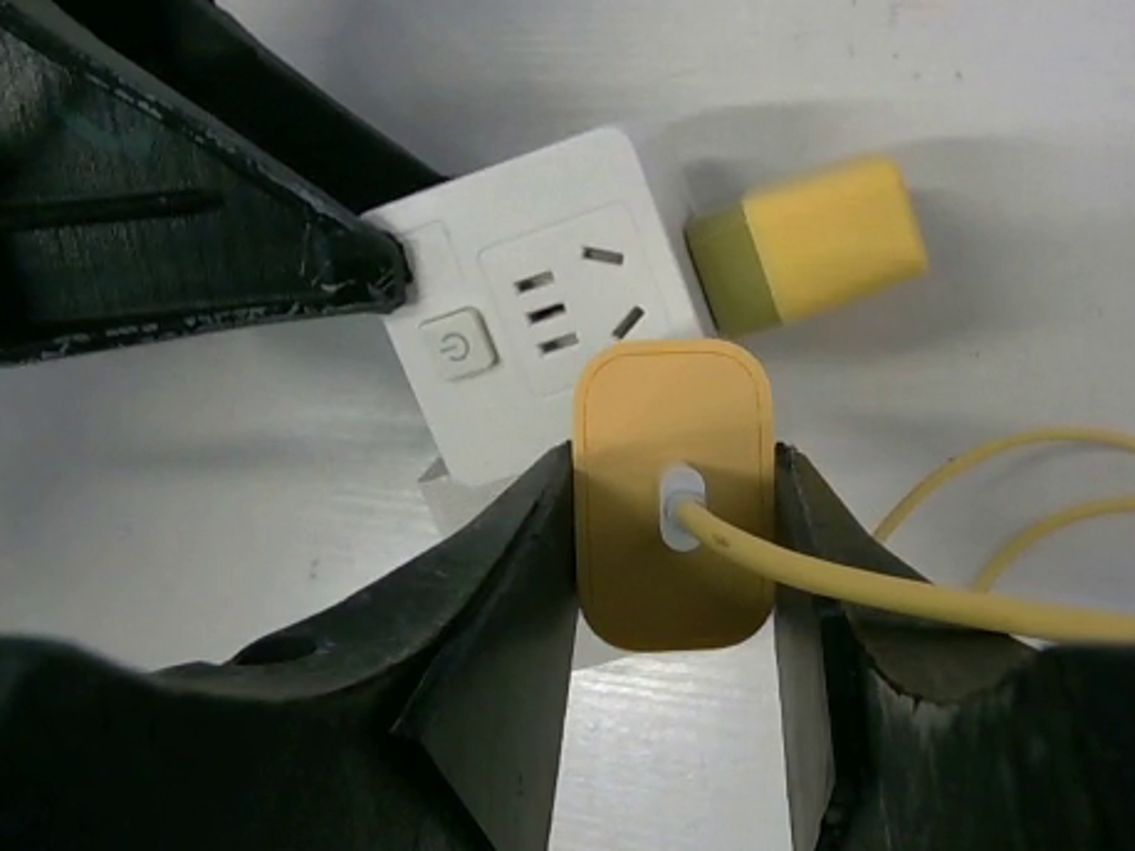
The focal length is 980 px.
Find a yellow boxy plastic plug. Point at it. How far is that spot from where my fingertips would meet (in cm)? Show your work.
Where the fingertips would meet: pixel (677, 474), depth ≈ 14.9 cm
Yellow boxy plastic plug: pixel (822, 241), depth ≈ 19.8 cm
Forward = object depth − fingertip depth = 19.8 − 14.9 = 4.9 cm
Right of the fingertips ≈ 2.8 cm
Down from the fingertips ≈ -4.1 cm
Distance = √(forward² + right² + down²) = √(4.9² + 2.8² + (-4.1)²) = 7.0 cm
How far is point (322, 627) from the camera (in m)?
0.084
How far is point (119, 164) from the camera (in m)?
0.171
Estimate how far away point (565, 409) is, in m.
0.192
